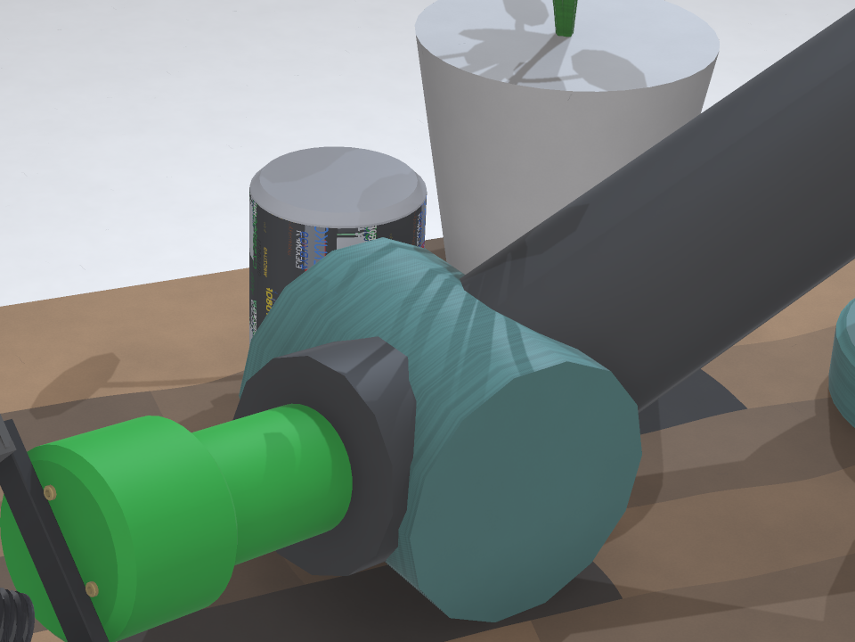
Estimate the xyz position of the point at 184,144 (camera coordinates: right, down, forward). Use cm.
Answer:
(-35.2, -25.5, 307.1)

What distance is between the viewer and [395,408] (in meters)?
0.749

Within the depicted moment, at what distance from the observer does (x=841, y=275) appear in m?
1.068

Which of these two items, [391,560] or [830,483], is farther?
[830,483]

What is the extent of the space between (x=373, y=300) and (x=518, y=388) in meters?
0.079

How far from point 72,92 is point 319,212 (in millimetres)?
2443

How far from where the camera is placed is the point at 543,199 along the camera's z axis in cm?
96.6

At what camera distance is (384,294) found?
2.627 ft

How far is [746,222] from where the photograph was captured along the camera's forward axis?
80.6 cm

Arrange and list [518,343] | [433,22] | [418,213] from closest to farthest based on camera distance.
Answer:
[518,343]
[418,213]
[433,22]

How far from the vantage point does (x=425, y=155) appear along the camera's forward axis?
10.079ft

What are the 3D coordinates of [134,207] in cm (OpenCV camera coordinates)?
(-39.8, -15.5, 288.2)

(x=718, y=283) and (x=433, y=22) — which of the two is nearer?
(x=718, y=283)

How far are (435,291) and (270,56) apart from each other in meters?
2.630

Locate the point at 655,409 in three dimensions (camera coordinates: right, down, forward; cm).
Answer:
(10.2, 4.0, 94.4)

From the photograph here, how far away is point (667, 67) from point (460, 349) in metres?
0.249

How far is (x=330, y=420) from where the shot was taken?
29.80 inches

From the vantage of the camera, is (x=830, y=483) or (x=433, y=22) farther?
(x=433, y=22)

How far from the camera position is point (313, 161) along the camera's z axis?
89.7 cm

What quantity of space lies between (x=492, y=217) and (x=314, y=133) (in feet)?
7.105

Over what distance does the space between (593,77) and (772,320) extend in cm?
16.3

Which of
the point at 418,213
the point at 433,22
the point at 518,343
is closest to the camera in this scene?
the point at 518,343

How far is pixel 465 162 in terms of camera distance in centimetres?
97.6
